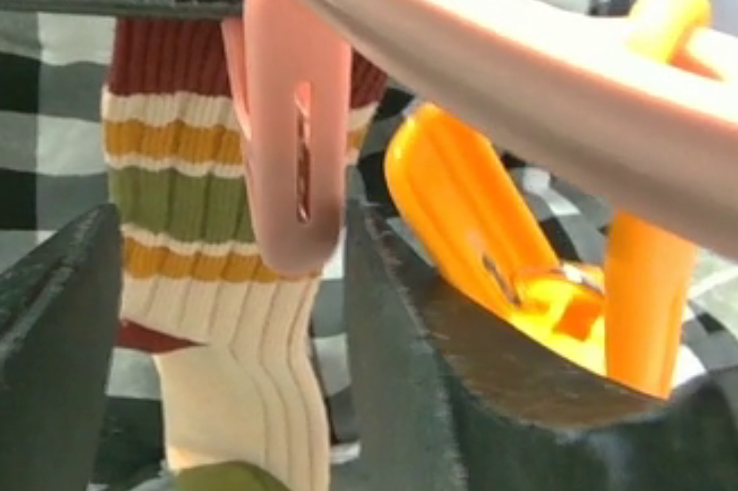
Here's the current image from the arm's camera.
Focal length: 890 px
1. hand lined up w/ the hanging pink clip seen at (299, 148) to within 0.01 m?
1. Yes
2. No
2
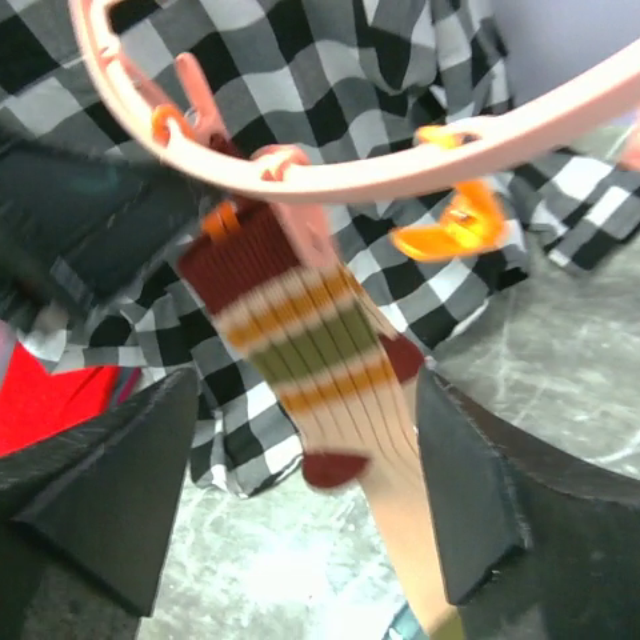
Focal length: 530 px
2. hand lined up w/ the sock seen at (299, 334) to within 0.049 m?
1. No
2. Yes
2
